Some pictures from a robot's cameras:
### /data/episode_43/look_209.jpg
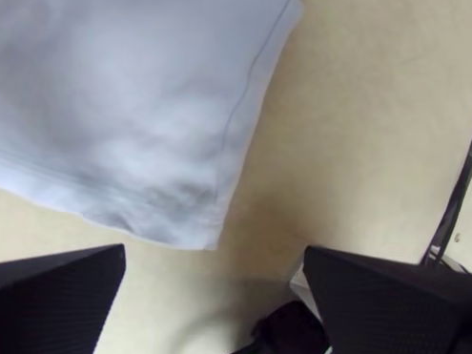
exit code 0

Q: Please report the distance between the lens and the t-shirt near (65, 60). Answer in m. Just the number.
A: 0.125
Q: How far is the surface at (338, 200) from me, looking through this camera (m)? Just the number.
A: 0.181
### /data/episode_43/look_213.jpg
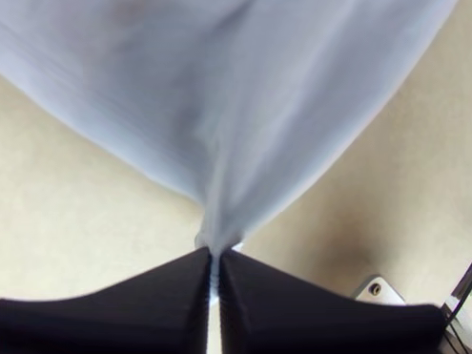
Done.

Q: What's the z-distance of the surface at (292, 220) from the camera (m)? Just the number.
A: 0.161
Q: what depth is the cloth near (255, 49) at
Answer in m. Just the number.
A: 0.136
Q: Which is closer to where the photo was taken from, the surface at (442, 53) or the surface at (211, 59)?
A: surface at (211, 59)
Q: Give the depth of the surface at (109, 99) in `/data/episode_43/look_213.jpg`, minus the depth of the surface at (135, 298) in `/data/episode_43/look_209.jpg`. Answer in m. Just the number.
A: -0.031
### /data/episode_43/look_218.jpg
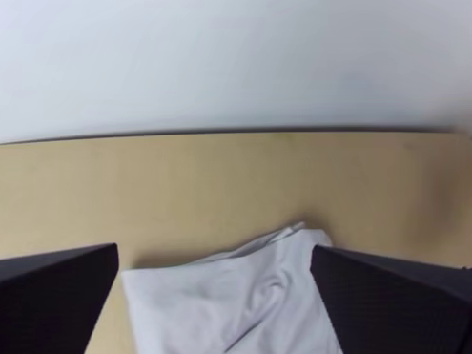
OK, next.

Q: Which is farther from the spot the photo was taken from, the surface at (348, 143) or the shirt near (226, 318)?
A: surface at (348, 143)
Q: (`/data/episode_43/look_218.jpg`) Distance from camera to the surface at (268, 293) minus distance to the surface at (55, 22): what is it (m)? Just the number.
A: 0.084
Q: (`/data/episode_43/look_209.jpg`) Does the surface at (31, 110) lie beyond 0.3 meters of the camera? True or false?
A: False
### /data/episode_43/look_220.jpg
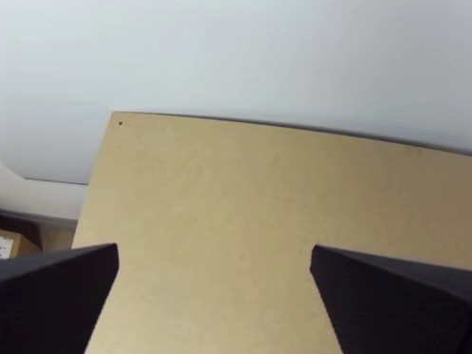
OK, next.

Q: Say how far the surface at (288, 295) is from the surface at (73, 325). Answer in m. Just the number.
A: 0.421
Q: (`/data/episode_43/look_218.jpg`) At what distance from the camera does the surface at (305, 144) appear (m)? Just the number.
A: 0.609
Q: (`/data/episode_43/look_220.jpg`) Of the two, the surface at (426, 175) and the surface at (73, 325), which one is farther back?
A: surface at (426, 175)
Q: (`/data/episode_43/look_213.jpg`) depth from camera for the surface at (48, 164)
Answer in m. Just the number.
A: 0.123
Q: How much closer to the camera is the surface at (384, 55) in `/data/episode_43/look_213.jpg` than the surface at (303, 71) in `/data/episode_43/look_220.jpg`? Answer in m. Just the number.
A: 0.341
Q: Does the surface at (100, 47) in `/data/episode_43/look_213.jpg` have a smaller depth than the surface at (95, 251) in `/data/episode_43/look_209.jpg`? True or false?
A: False
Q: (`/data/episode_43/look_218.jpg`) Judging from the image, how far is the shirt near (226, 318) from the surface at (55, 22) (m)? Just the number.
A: 0.434
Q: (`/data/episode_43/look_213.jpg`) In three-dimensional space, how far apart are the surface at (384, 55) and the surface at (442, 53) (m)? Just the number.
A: 0.056
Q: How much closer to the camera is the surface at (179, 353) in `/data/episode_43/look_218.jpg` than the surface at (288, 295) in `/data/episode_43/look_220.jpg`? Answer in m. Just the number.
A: 0.085
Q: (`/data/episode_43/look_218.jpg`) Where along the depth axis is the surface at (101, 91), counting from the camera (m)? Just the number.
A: 0.460
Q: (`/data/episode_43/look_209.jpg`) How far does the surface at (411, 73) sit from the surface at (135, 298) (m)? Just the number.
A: 0.210
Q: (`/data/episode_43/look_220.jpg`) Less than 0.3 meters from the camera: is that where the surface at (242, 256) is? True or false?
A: False
